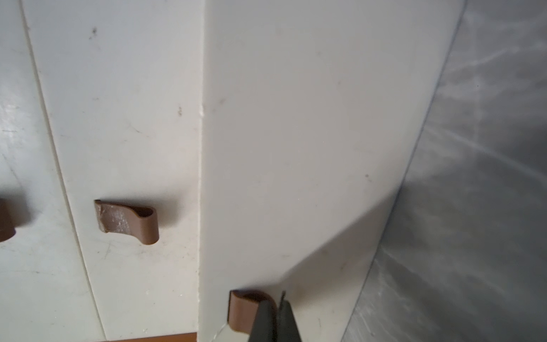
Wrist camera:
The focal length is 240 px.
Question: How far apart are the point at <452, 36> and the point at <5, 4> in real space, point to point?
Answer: 16.9 centimetres

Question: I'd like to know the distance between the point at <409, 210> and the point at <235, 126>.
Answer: 6.9 centimetres

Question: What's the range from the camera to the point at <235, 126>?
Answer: 7.2 centimetres

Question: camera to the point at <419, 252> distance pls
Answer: 8.2 centimetres

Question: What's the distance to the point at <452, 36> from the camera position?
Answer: 7.3 centimetres

